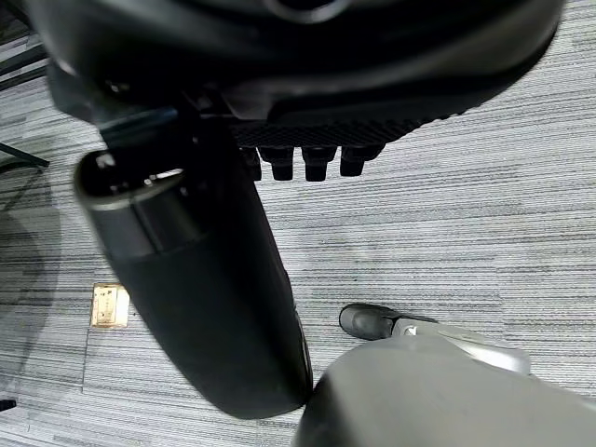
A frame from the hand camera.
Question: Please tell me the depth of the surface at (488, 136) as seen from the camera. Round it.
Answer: Estimated at 59 cm.

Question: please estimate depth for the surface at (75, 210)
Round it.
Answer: Roughly 83 cm from the viewpoint.

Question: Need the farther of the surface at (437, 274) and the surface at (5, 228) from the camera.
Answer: The surface at (5, 228) sits farther back.

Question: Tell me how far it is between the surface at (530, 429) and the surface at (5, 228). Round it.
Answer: Roughly 132 cm.

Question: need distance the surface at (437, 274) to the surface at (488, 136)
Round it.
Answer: Straight line: 31 cm.

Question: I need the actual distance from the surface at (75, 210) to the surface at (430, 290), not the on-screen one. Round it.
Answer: The distance is about 98 cm.

